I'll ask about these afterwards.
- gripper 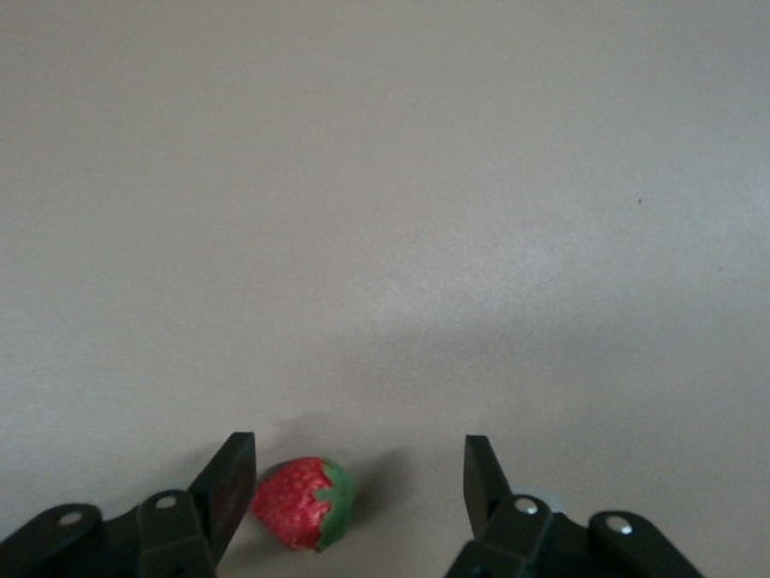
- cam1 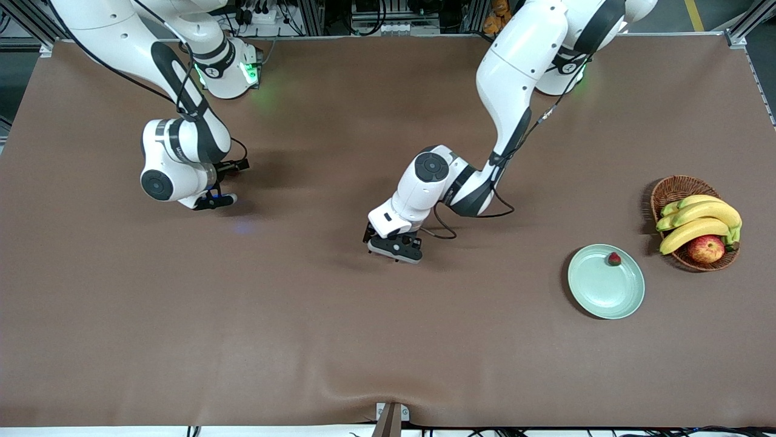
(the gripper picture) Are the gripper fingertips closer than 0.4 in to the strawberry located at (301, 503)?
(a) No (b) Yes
a

